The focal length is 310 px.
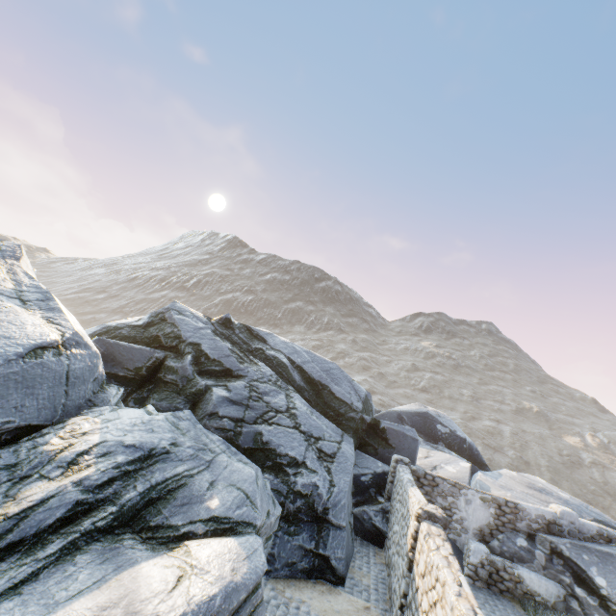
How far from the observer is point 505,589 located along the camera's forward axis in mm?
11008

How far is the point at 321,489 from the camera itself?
32.2ft

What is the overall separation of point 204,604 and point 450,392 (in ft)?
211

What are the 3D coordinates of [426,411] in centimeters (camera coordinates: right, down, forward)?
(868, 756, 2250)

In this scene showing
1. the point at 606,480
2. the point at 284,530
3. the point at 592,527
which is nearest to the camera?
the point at 284,530

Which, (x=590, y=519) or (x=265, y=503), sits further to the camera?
(x=590, y=519)

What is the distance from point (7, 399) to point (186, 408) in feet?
19.2

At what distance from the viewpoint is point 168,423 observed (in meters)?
8.32

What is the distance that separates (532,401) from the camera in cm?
6800

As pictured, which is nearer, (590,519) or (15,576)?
(15,576)

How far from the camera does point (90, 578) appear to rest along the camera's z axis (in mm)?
4336

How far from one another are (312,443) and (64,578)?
813 cm

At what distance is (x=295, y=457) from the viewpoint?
10391 millimetres

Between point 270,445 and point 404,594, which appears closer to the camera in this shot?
point 404,594

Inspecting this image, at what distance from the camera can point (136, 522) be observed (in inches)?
218

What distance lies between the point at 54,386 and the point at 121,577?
4736 millimetres

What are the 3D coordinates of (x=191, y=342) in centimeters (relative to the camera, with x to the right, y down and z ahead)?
(-510, 149, 1342)

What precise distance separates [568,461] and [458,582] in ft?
179

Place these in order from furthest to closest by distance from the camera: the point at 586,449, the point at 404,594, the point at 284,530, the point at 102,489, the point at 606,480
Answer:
the point at 586,449, the point at 606,480, the point at 284,530, the point at 404,594, the point at 102,489

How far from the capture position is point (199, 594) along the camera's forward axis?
4.34 m

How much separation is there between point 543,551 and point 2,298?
19.4 m

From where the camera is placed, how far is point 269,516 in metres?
7.24

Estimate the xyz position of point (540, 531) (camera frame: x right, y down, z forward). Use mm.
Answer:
(9044, 8707, 11984)
